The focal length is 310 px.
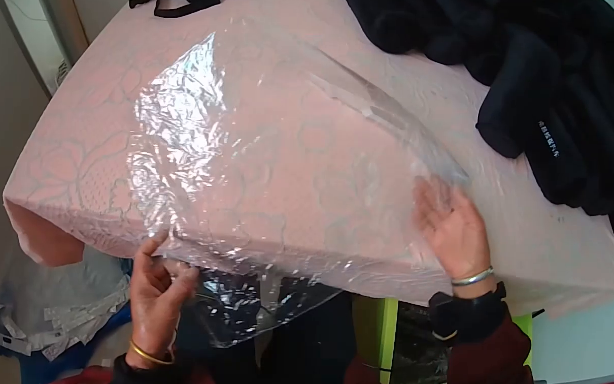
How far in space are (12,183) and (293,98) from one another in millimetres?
465

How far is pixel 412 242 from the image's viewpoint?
398 millimetres

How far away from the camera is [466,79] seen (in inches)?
26.26

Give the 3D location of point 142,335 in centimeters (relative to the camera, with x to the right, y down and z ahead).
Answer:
(-17.2, 15.5, 27.5)

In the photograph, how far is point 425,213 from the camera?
1.317ft

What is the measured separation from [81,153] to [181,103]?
21.5 cm

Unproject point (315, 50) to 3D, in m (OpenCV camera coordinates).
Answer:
(0.028, -0.273, 0.564)

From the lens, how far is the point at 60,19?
748 millimetres

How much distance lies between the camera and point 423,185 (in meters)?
0.406

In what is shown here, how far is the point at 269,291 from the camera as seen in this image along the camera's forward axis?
0.335 meters

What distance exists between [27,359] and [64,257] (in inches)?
25.41

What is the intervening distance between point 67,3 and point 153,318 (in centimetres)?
111.2

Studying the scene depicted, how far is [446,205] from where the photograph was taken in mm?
387

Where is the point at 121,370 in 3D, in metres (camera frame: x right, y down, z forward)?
(-0.194, 0.195, 0.253)

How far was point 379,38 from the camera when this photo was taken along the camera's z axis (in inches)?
23.08

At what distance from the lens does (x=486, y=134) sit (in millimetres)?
543

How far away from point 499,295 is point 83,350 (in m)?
1.110
